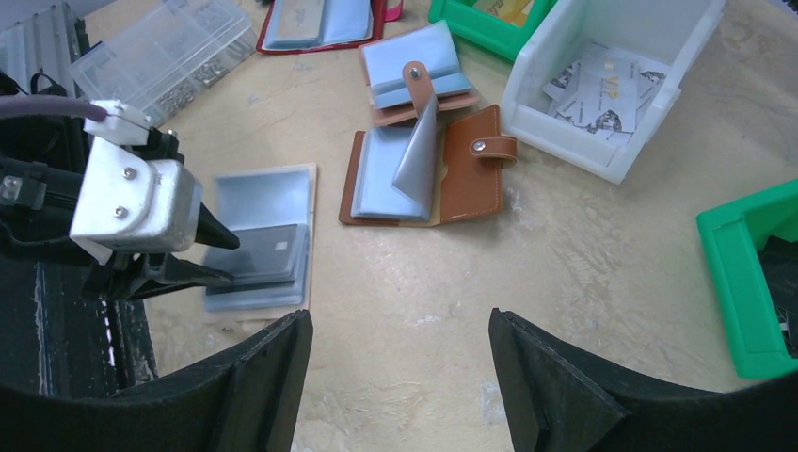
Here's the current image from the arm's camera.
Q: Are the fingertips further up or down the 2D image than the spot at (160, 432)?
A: up
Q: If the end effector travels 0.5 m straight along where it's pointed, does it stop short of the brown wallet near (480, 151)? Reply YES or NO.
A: NO
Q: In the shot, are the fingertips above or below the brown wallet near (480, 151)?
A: below
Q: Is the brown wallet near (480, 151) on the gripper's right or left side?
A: right
